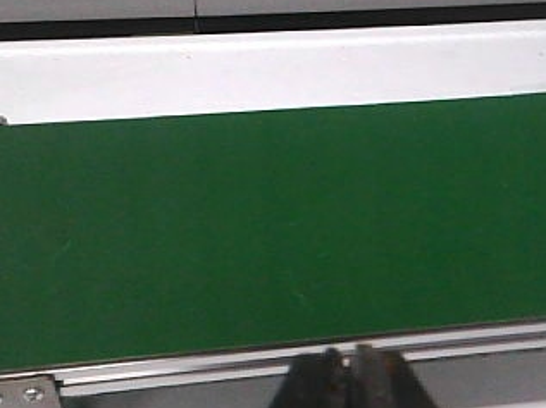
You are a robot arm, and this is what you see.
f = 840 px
depth of the spot at pixel <266, 238>
Round it.
Answer: I'd say 39 cm.
Checking: how far is the spot at pixel <276, 309> from my camera right now? Round it.
Answer: Depth: 36 cm.
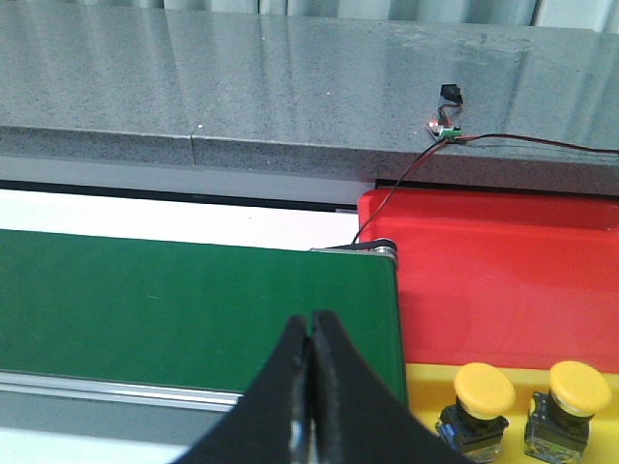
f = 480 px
depth of the spot at pixel <323, 442>
Round it.
Answer: I'd say 8 cm.
Checking: how far is the spot at pixel <156, 289> from my camera right now? Round it.
Answer: Depth: 39 cm.
